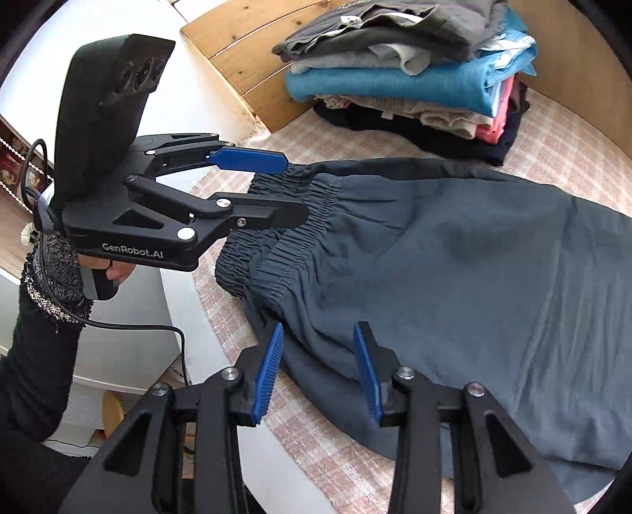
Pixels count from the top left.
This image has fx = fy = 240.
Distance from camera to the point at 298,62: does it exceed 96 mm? yes
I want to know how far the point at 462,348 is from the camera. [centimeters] Maybe 13.2 cm.
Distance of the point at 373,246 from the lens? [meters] About 0.173 m from the camera.
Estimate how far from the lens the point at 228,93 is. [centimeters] That's 33.0 cm.
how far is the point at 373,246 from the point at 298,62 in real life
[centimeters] 24.9 cm
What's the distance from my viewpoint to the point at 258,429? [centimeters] Looks like 18.3 cm.
